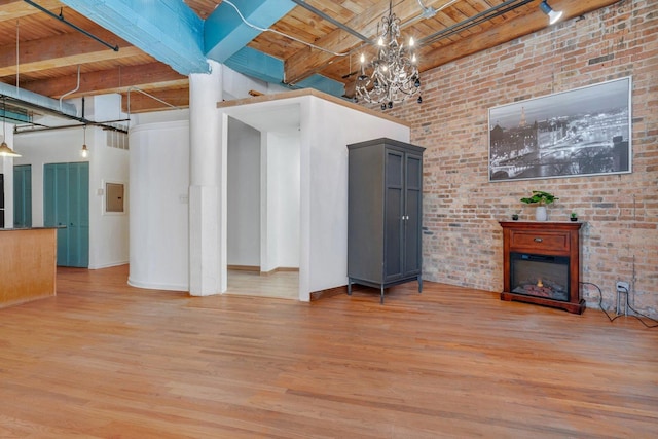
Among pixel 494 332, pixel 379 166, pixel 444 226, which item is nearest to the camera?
pixel 494 332

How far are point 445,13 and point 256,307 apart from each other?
15.1ft

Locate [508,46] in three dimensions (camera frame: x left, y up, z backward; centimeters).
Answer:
(-256, 247, -470)

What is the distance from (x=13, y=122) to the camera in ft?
22.7

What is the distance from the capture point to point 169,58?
13.9 feet

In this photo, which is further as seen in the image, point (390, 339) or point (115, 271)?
point (115, 271)

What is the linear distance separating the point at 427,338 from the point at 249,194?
490 centimetres

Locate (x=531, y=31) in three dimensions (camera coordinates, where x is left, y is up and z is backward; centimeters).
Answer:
(-270, 251, -439)

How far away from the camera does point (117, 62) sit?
5820 mm

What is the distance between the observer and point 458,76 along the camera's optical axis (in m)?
5.27

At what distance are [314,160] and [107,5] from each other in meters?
2.63

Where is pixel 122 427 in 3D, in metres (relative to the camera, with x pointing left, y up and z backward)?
(1.13, -1.14, -1.80)

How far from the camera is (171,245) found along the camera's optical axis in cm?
521

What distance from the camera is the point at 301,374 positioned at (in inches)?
94.3

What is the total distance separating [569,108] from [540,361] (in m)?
3.24

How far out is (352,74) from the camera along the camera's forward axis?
6285 millimetres

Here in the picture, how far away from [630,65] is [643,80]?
0.74 feet

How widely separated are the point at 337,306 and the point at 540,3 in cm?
442

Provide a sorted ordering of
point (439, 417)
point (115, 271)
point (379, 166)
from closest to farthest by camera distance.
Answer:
point (439, 417) < point (379, 166) < point (115, 271)

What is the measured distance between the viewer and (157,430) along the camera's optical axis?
1.78 meters

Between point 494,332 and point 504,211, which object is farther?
point 504,211

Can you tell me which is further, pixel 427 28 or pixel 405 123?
pixel 405 123

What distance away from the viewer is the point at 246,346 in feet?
9.52
